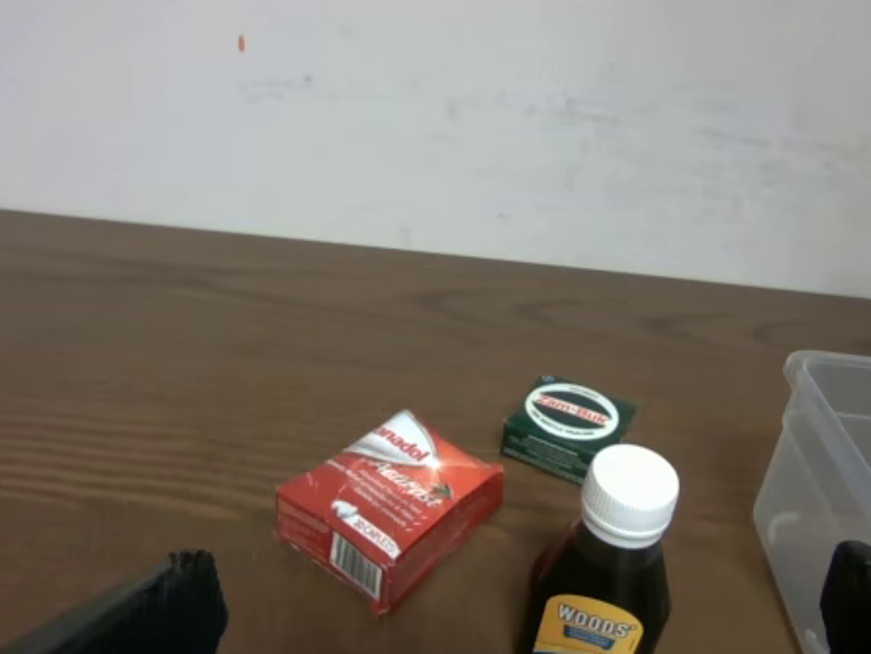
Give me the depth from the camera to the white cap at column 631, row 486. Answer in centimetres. 20.4 cm
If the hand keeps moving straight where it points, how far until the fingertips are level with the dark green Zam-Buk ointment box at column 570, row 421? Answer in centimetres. 24.4 cm
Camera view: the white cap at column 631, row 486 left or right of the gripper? right
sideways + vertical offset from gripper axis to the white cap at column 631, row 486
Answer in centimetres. right: 4.0 cm; down: 5.6 cm
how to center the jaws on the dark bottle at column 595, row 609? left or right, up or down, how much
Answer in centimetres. right: 3.1 cm; down: 10.5 cm
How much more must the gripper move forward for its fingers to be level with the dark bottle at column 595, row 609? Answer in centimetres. 8.9 cm
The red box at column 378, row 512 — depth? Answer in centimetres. 28.1 cm
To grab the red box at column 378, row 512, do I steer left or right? left
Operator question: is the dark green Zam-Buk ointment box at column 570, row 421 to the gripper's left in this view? nope
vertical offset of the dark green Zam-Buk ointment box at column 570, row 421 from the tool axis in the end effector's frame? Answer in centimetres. down: 12.6 cm
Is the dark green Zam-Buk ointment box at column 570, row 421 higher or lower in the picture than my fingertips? higher
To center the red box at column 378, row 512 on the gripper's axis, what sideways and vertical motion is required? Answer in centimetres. left: 5.7 cm; down: 11.4 cm
